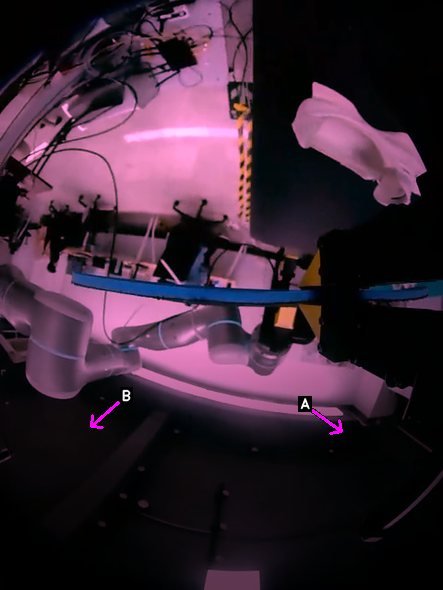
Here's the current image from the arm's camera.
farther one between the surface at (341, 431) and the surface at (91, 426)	the surface at (341, 431)
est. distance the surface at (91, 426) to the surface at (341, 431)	14.2 feet
